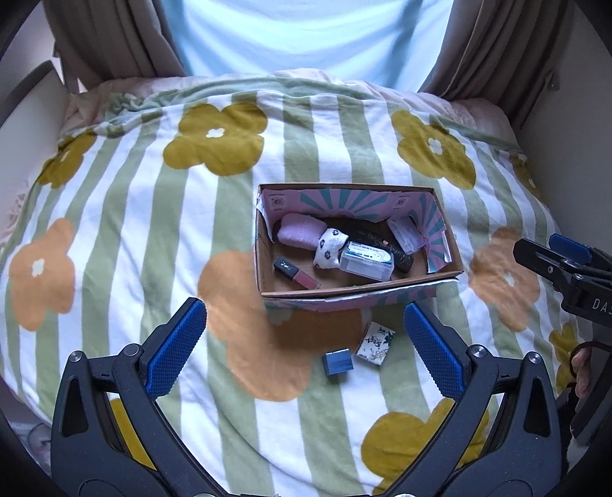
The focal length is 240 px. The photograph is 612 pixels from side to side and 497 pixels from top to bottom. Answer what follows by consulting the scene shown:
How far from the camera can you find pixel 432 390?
319 mm

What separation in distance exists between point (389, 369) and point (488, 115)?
1049mm

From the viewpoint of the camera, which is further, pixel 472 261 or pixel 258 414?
pixel 472 261

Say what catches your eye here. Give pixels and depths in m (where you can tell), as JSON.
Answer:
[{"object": "white patterned sock", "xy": [331, 248]}, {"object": "striped blanket", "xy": [153, 237], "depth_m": 0.421}, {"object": "clear floss box", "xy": [367, 260]}, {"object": "small blue box", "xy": [337, 363]}, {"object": "patterned packet", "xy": [375, 345], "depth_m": 0.351}, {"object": "pink rolled cloth", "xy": [300, 231]}]

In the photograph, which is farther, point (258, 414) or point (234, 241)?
point (234, 241)

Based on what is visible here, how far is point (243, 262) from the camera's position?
413 mm

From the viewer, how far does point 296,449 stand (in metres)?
0.267

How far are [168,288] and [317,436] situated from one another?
0.369 m

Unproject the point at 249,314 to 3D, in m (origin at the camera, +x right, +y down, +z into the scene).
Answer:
(-0.095, 0.114, 0.380)

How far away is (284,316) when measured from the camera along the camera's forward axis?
1.247ft

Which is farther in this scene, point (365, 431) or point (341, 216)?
point (341, 216)

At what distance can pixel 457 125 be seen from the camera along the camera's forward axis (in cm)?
59.9

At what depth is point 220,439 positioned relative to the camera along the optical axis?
27.2cm

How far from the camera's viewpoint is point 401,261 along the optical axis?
1.270 ft

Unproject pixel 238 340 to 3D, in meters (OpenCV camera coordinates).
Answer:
(-0.111, 0.155, 0.361)

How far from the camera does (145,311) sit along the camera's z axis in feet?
1.198

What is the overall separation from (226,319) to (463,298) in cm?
46.4

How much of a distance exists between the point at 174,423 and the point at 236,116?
70.5cm
